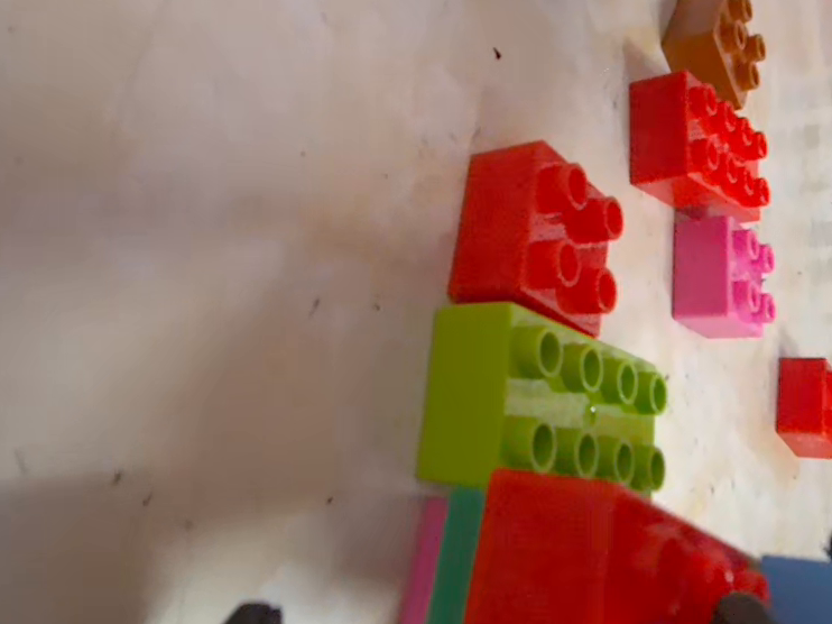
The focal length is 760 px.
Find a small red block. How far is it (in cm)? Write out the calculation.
Position in the image: (541, 225)
Endpoints: (529, 309), (556, 153)
Span in pixels = √((556 - 529)² + (309 - 153)²) = 158 px
Physical span ≈ 3.1 cm
Depth = focal length × physical span / span in pixels = 760 × 3.1 / 158 = 14.9 cm
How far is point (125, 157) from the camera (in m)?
0.106
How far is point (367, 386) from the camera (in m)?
0.137
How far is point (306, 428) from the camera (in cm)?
12.6
